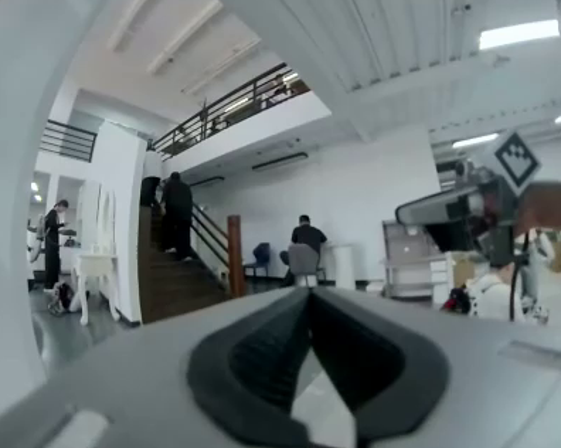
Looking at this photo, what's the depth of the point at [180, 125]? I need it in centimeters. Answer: 459.8 centimeters
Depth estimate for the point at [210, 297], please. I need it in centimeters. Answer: 293.3 centimeters
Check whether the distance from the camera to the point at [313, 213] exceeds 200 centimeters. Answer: Yes
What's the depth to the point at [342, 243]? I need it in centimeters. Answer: 363.8 centimeters
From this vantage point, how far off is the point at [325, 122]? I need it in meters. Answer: 2.609 meters
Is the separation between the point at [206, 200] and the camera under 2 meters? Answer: No
